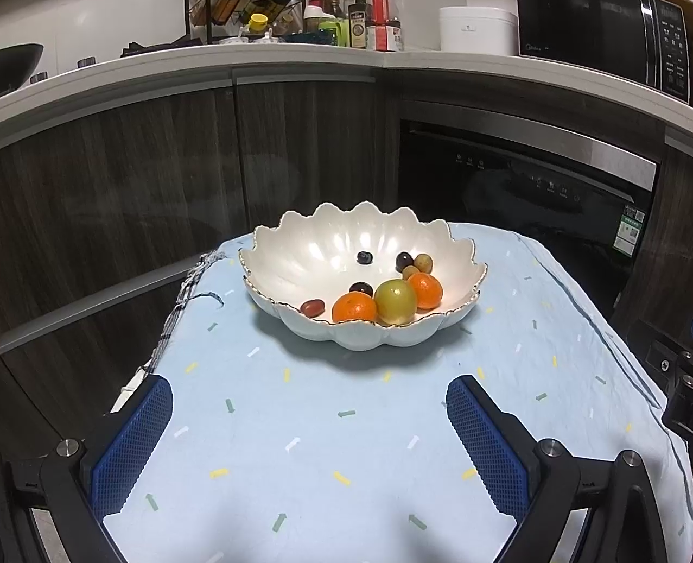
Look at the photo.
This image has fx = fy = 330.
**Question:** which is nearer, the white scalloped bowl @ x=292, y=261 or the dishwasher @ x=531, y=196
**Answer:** white scalloped bowl

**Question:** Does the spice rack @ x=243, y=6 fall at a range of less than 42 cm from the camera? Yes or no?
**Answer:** No

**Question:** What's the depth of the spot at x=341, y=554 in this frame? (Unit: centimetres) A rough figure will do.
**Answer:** 16

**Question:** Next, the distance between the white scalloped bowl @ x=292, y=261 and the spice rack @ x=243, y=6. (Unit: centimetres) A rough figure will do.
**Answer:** 90

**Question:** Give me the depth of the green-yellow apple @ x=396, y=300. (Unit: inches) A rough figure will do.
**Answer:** 13

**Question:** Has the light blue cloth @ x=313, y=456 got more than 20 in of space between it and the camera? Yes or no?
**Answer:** No

